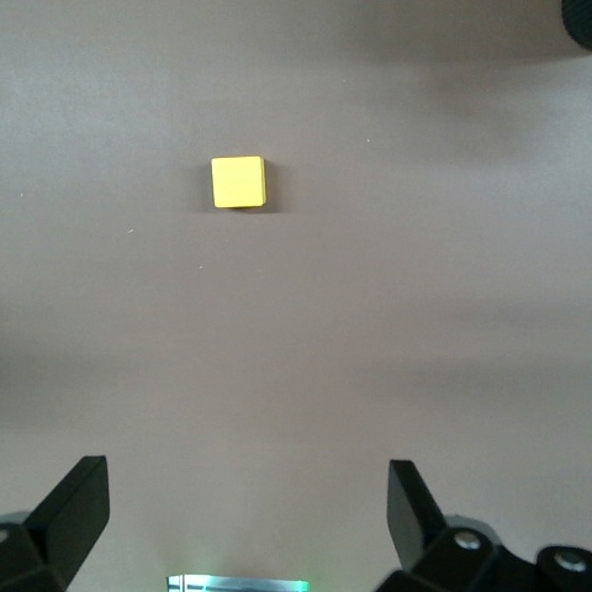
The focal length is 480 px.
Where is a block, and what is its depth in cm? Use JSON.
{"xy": [239, 184], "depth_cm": 48.0}
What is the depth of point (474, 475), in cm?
60.0
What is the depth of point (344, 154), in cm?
51.8
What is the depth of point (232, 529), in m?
0.64
